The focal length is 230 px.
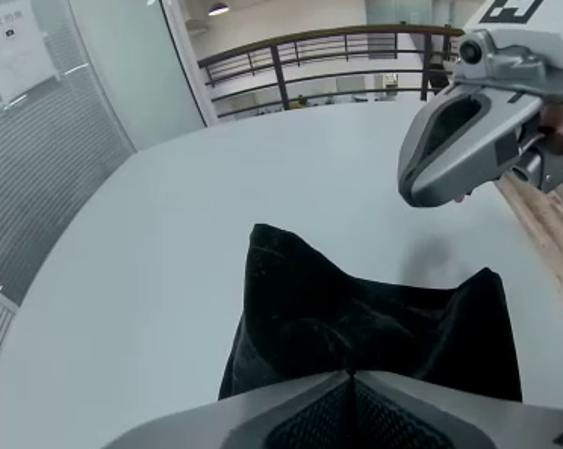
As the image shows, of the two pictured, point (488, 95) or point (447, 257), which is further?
point (447, 257)

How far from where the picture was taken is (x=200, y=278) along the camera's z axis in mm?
270

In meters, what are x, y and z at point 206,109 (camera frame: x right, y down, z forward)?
(-0.721, -1.055, 2.098)

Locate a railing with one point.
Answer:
[326, 61]

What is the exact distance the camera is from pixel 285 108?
214.6cm

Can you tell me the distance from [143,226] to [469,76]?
48.9cm

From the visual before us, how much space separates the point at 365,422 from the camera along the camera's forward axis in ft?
0.24

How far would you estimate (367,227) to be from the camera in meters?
0.25

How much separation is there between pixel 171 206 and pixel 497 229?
1.635 ft

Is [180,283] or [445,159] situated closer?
[445,159]

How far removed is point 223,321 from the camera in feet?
0.72

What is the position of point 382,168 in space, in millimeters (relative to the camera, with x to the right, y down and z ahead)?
(149, -90, 324)

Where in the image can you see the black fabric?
(371, 321)

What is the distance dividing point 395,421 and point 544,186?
21.4 cm

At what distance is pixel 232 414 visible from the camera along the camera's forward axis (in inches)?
2.43

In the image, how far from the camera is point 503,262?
0.521 feet

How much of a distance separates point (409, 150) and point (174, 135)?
1.94 metres

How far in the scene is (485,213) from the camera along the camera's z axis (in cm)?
20.7

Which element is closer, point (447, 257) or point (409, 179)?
point (409, 179)
